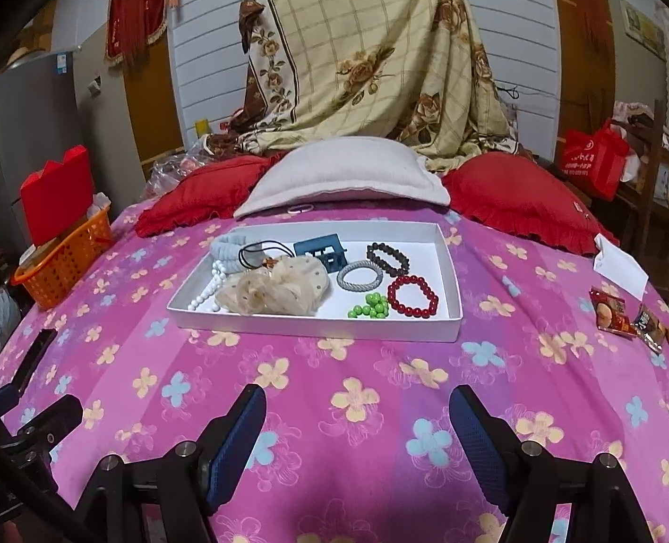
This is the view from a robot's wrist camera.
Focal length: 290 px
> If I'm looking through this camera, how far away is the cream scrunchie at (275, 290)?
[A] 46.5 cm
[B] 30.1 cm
B
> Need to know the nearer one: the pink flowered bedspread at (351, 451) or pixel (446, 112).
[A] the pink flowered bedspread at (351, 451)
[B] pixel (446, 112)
A
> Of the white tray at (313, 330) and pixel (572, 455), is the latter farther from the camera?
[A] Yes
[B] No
B
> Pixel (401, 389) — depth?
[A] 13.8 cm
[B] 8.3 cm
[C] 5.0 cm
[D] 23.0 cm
D
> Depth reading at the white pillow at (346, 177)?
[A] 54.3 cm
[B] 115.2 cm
A
